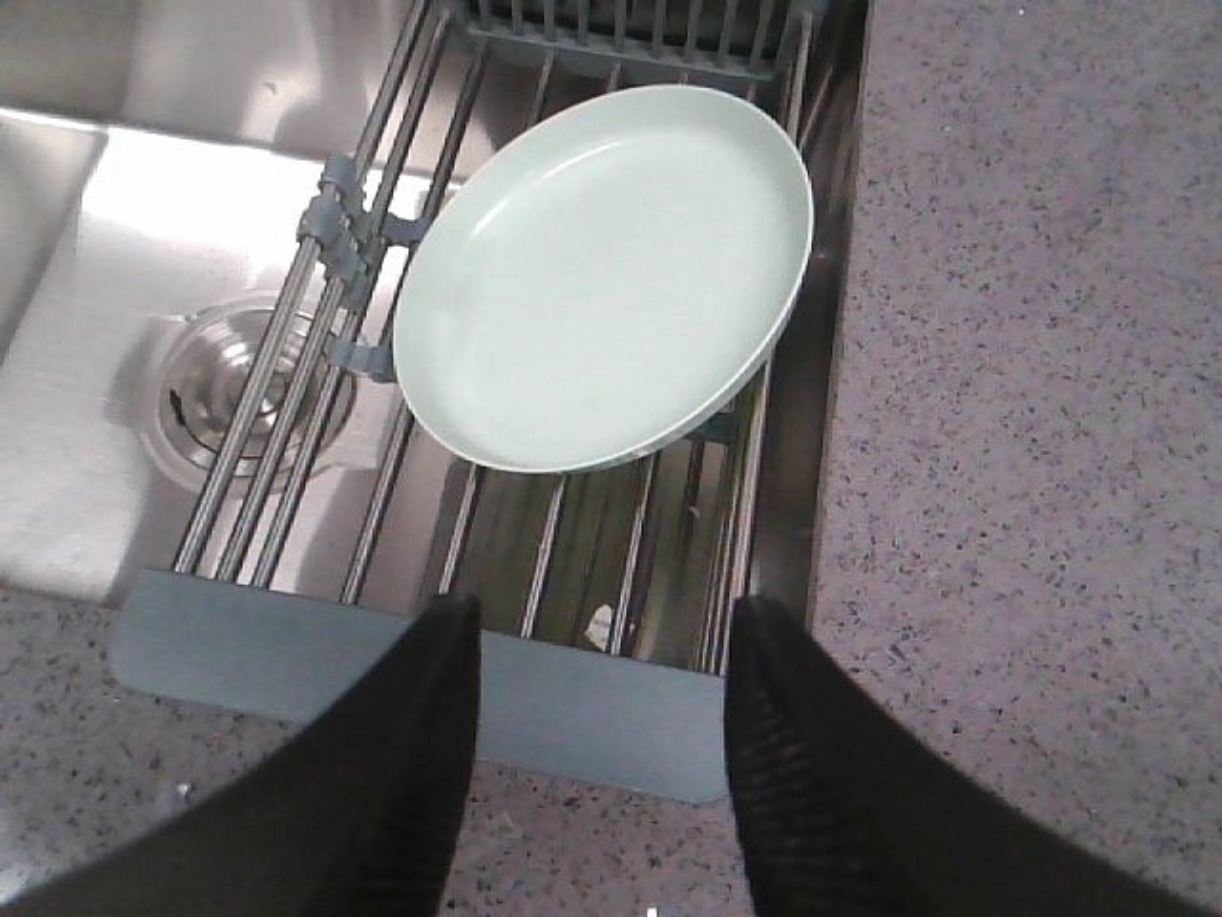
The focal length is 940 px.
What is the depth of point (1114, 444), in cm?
31.9
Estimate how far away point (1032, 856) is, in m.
0.067
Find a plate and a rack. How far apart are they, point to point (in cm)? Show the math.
Plate: at (611, 266), depth ≈ 40.1 cm
Rack: at (289, 660), depth ≈ 26.7 cm
Difference across the image ≈ 16.1 cm
Depth difference = 40.1 − 26.7 = 13.4 cm
Straight-line distance = √(difference across the image² + depth difference²) = √(16.1² + 13.4²) = 20.9 cm
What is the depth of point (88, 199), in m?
0.581
